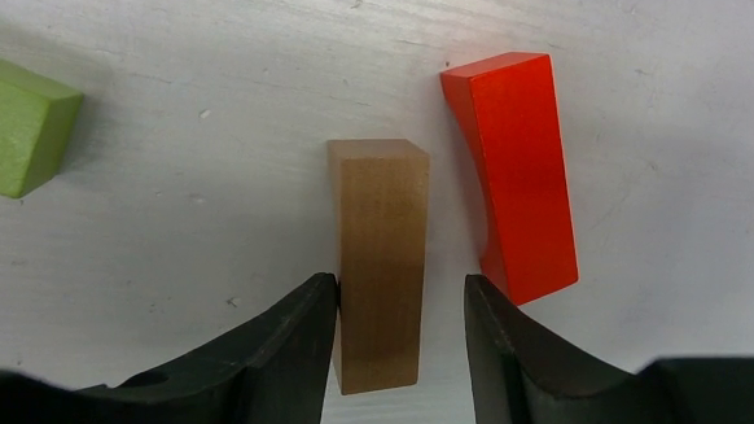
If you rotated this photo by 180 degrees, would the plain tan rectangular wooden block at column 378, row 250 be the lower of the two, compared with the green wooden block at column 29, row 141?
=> No
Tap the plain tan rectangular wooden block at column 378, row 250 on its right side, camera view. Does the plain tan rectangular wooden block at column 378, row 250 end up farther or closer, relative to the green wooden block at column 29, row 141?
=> Closer
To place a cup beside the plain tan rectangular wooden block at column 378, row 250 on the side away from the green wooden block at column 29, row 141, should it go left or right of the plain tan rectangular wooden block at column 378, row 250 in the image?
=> Right
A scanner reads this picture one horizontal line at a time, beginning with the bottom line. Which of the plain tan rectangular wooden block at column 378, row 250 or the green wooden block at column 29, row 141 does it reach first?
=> The plain tan rectangular wooden block
